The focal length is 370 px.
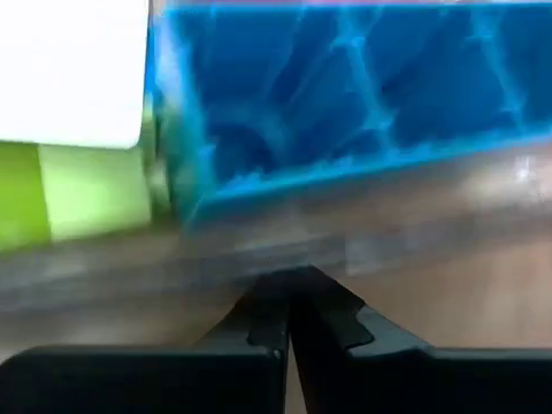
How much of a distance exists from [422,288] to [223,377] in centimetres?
12.5

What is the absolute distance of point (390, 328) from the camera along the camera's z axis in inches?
2.57

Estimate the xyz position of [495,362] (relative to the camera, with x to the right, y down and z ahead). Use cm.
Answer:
(2.1, 1.5, 3.6)

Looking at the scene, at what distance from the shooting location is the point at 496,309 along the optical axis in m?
0.152

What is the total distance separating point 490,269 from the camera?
15.4cm

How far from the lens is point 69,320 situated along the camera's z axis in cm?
9.9

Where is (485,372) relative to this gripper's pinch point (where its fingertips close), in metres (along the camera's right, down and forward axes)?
(0.016, -0.004, -0.074)

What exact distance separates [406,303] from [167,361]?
12.3cm

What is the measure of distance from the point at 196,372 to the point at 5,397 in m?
0.019

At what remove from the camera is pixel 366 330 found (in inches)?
2.52

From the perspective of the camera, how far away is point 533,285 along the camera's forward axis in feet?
0.523

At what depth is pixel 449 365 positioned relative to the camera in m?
0.035

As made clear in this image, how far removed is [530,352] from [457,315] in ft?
0.397

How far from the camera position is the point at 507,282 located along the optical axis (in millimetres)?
156

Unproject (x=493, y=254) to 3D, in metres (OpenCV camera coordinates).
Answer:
(0.088, 0.019, 0.154)

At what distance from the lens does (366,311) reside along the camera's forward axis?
72mm

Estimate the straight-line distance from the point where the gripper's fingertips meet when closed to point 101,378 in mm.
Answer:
79

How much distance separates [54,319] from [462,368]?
10.1 cm

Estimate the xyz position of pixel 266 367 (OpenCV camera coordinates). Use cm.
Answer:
(-0.1, 1.5, 3.4)

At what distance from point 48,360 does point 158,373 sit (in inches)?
0.40
